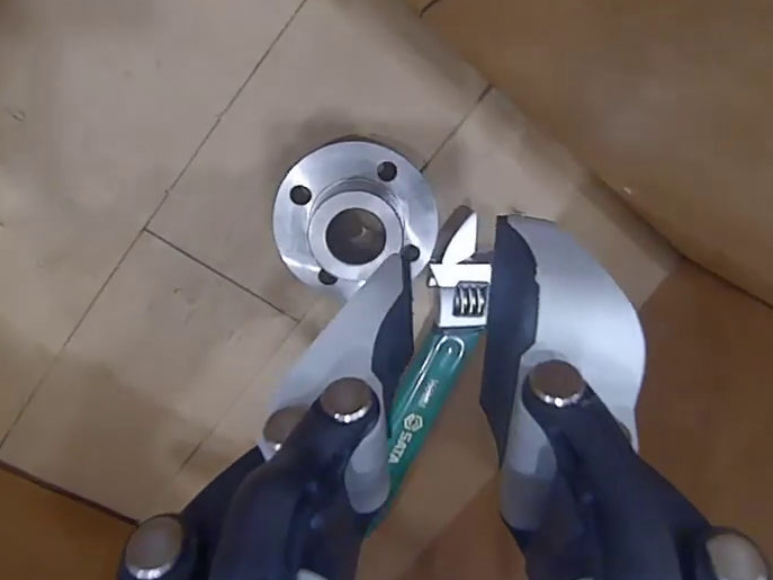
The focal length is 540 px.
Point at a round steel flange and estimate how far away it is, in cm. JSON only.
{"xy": [356, 225], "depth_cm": 18.2}
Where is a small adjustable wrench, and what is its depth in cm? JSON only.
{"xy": [433, 371], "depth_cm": 20.5}
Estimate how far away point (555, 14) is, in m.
0.093
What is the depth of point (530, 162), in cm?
19.8
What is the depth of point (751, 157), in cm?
8.7
